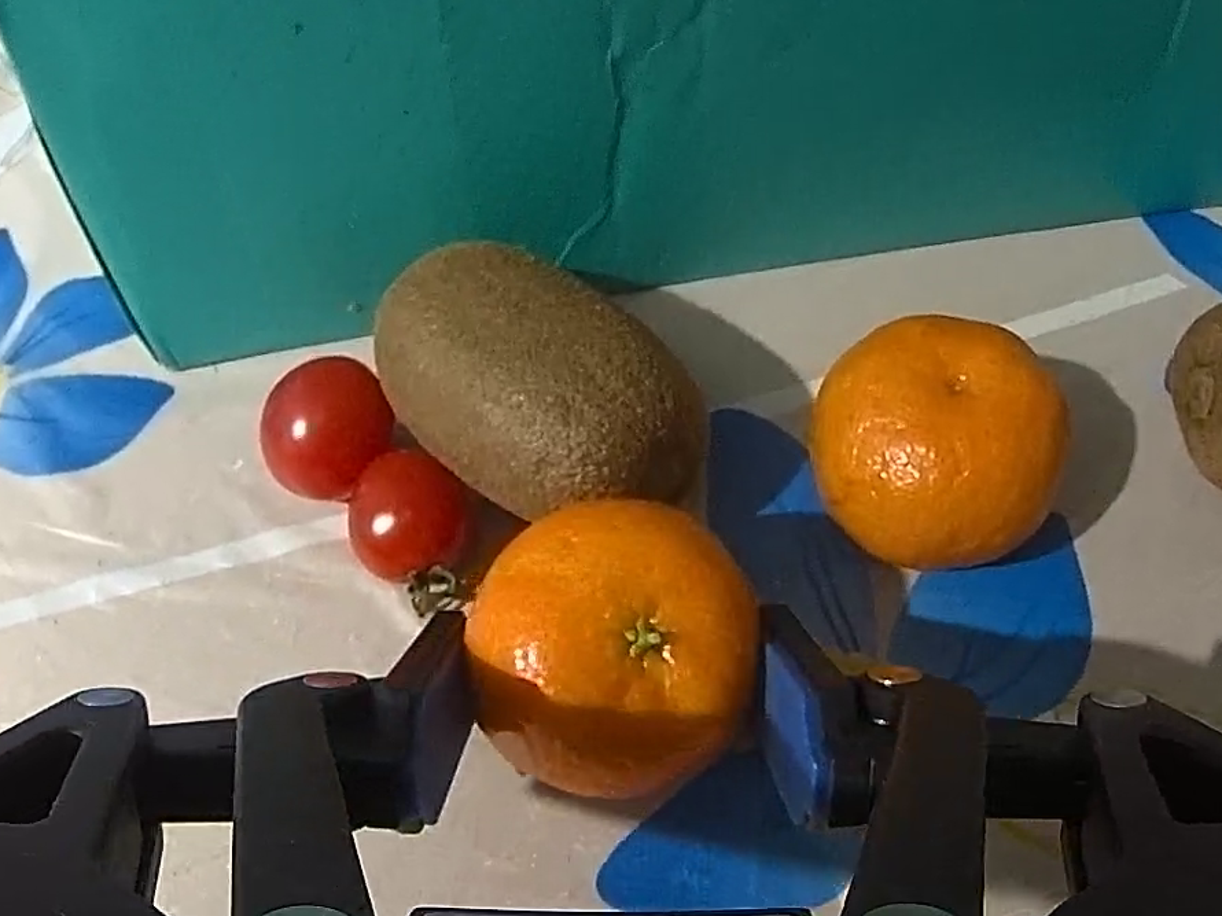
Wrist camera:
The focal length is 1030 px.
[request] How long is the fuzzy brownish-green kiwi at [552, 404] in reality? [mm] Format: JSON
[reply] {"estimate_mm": 63}
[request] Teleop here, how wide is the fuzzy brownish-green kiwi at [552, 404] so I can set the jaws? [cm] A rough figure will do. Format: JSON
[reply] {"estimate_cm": 4}
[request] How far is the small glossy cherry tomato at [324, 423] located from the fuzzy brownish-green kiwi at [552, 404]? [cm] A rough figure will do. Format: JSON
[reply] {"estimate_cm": 5}
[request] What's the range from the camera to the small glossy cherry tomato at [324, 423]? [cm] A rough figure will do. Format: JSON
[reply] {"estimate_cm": 18}
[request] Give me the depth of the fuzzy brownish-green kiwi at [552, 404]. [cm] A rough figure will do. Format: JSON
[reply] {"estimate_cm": 16}
